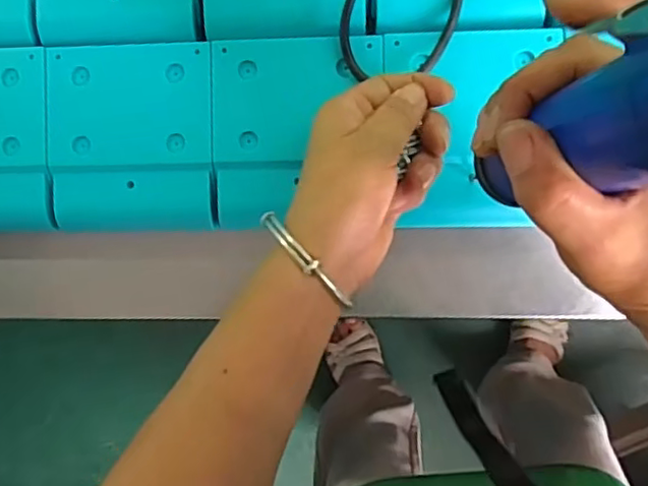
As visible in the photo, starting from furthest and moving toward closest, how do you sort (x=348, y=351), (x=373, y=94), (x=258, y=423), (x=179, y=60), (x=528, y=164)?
1. (x=348, y=351)
2. (x=179, y=60)
3. (x=373, y=94)
4. (x=258, y=423)
5. (x=528, y=164)

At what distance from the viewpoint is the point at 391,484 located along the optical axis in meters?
0.700

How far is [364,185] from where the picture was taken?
302 millimetres

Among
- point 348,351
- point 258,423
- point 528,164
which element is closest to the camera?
point 528,164

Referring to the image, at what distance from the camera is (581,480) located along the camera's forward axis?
2.078 ft

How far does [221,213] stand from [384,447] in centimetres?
57.8

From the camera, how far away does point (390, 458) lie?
0.839 meters

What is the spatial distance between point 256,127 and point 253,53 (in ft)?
0.147

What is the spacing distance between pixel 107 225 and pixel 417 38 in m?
0.219

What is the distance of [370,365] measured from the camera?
1128 millimetres

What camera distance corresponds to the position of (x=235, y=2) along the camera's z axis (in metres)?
0.364

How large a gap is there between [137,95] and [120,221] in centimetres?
7.8

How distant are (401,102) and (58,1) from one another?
0.220 metres

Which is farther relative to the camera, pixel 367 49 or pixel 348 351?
pixel 348 351

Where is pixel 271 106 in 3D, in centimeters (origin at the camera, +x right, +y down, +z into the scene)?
(-3.2, -8.2, 36.5)

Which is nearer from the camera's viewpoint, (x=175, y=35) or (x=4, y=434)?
(x=175, y=35)

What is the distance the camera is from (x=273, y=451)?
29.3 cm

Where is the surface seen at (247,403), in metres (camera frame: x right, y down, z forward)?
(-0.035, 0.071, 0.284)

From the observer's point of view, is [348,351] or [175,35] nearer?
[175,35]

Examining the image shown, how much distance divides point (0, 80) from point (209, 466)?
0.855ft

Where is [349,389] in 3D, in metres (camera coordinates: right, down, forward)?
(0.040, 0.245, 1.079)

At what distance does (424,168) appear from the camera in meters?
0.329

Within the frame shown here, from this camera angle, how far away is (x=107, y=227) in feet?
1.237
